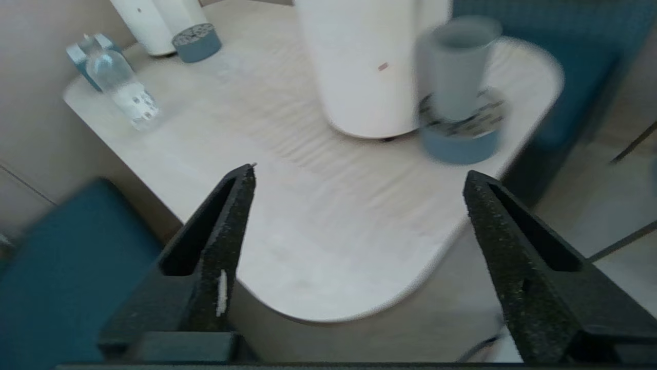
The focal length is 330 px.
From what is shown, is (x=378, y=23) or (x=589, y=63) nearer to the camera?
(x=378, y=23)

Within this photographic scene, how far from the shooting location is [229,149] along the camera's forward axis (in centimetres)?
61.5

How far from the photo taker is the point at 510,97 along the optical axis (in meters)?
0.549

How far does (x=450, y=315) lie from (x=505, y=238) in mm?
1025

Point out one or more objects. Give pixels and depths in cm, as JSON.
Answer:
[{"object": "cup", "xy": [456, 63], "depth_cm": 39.4}]

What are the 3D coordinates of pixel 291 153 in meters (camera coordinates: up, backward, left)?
(0.062, -0.572, 0.064)

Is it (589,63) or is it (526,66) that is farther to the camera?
(589,63)

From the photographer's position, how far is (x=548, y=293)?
79 millimetres

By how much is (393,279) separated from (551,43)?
114.3 centimetres

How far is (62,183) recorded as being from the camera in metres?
1.085

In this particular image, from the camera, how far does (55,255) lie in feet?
3.041

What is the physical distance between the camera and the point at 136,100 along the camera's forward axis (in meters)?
0.671

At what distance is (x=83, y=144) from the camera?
108.4 centimetres

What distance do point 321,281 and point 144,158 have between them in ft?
1.542

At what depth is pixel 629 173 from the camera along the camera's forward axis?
1.182 meters

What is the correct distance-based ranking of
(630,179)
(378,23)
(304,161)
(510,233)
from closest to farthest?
(510,233), (378,23), (304,161), (630,179)

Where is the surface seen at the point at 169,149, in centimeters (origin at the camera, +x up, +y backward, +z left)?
(7.8, -65.7, 31.4)

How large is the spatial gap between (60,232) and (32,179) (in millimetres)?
199
